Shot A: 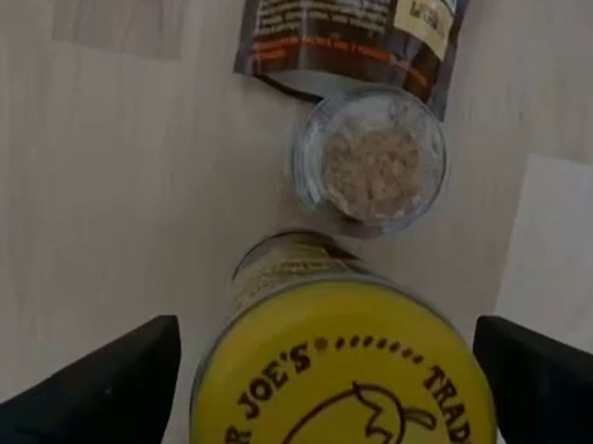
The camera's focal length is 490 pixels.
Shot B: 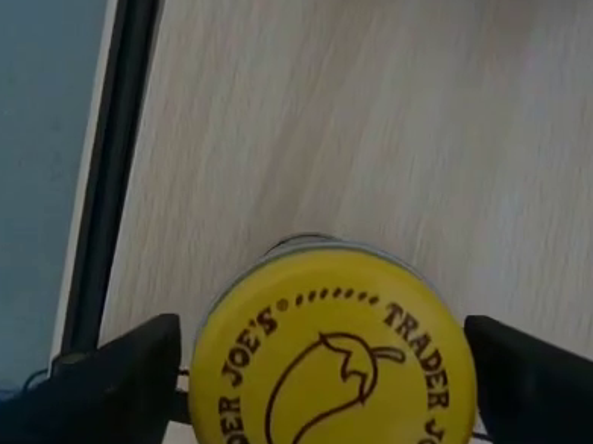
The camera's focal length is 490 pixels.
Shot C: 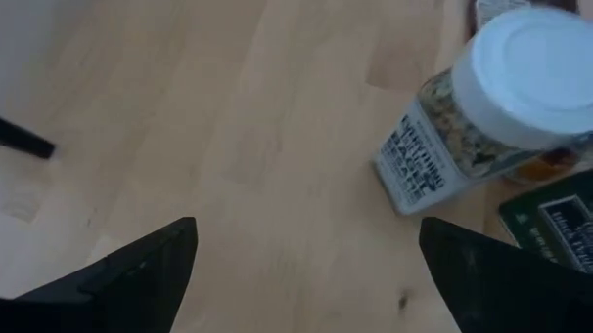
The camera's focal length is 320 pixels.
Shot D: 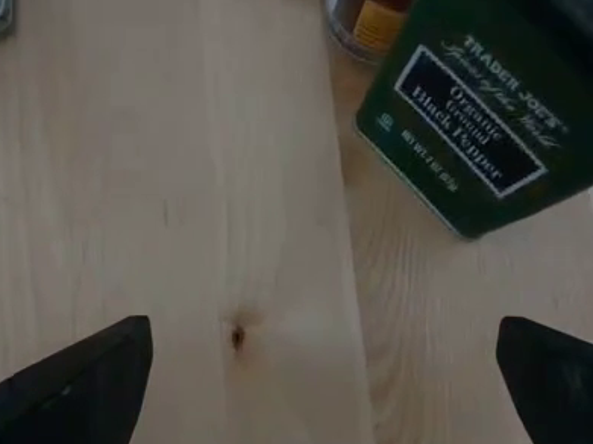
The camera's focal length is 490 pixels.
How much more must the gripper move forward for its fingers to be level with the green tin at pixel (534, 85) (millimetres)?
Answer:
9
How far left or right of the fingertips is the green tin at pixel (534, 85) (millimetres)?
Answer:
right by 41
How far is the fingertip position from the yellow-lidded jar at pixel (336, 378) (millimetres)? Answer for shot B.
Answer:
28
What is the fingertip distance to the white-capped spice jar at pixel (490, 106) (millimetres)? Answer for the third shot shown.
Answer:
67
